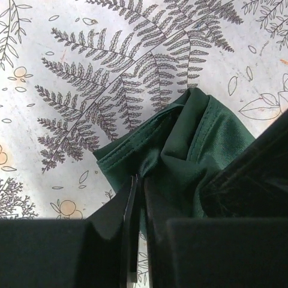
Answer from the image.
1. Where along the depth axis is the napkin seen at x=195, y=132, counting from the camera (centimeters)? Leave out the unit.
15.1
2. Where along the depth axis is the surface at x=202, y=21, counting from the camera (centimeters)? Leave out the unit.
16.2
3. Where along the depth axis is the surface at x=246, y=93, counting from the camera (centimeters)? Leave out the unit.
16.1
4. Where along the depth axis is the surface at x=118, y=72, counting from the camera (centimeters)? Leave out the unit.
16.2
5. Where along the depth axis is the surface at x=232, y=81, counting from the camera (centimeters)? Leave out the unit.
16.2
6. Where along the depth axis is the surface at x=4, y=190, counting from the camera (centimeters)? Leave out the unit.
16.2
